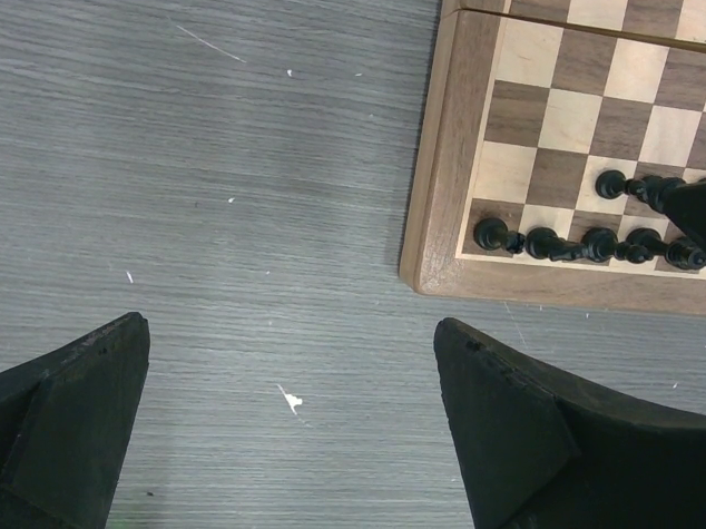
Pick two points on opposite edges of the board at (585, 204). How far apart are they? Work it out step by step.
Actual size ≈ 14.3 cm
Opposite edges: (569, 304), (614, 36)
Apparent size = √((614 - 569)² + (304 - 36)²) = 272 px
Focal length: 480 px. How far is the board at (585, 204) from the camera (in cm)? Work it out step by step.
Depth = focal length · actual size / apparent size = 480 · 14.3 / 272 = 25.2 cm
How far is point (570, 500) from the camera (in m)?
0.075
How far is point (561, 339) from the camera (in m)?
0.310
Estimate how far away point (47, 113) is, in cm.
23.7
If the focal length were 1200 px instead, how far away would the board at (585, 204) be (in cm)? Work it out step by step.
Depth = focal length · actual size / apparent size = 1200 · 14.3 / 272 = 63.1 cm
